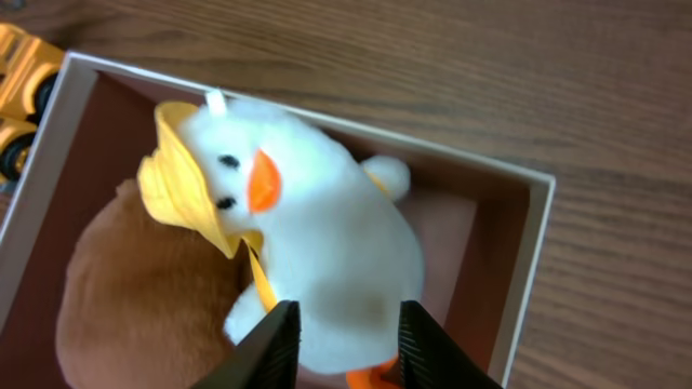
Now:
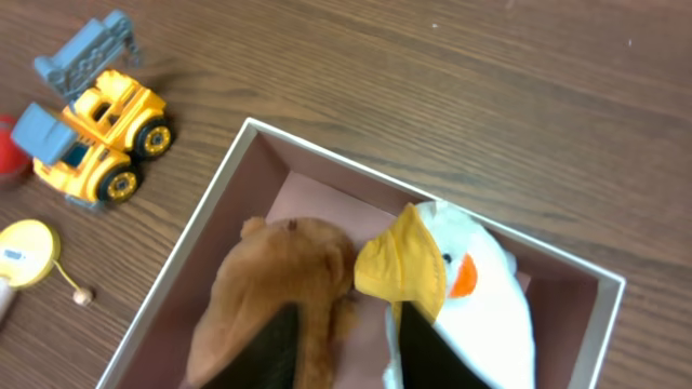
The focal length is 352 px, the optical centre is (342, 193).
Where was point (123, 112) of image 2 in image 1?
[10, 70]
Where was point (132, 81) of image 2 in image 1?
[11, 29]
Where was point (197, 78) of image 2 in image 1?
[111, 24]
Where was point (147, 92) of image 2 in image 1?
[37, 42]
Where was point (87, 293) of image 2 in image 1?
hidden
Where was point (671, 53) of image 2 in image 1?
out of view
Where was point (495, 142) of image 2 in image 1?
[471, 59]
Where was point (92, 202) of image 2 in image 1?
[2, 184]
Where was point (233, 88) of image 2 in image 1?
[154, 31]
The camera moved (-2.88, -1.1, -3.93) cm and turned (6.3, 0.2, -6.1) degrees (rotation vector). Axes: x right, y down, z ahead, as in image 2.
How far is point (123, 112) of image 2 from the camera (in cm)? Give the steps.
In image 1: (10, 70)
Lens distortion: small
Without the rotation = (10, 70) rotated by (-6.3, -0.2, 6.1) degrees = (32, 79)
Shift in x = 32 - 123 = -91 px
Pixels from centre = 32 - 342 = -310 px
Depth = (focal length * move right - pixels from centre * move ahead) / shift = (352 * (-2.88) - (-310) * (-3.93)) / (-91) = (-1013.76 - 1218.3) / (-91) = -2232.06 / (-91) = 24.5 cm
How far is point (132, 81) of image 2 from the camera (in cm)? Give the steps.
In image 1: (11, 29)
Lens distortion: small
Without the rotation = (11, 29) rotated by (-6.3, -0.2, 6.1) degrees = (41, 41)
Shift in x = 41 - 132 = -91 px
Pixels from centre = 41 - 342 = -301 px
Depth = (focal length * move right - pixels from centre * move ahead) / shift = (352 * (-2.88) - (-301) * (-3.93)) / (-91) = (-1013.76 - 1182.93) / (-91) = -2196.69 / (-91) = 24.1 cm
